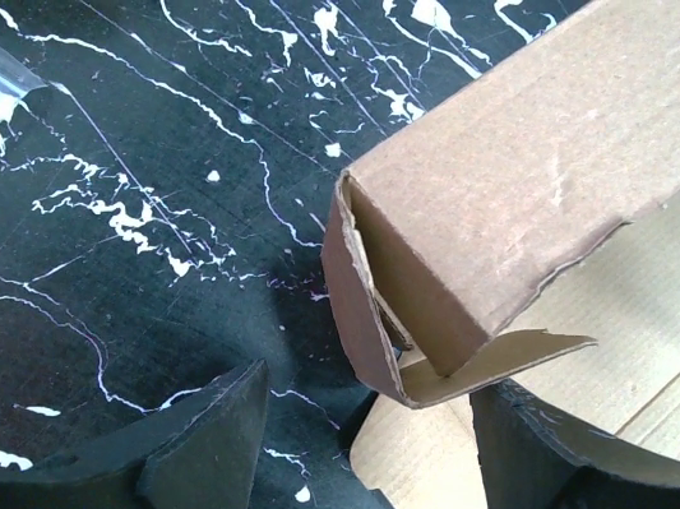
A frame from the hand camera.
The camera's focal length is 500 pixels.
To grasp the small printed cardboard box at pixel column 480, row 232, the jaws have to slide right.
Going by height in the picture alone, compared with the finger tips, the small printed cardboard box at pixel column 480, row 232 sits higher.
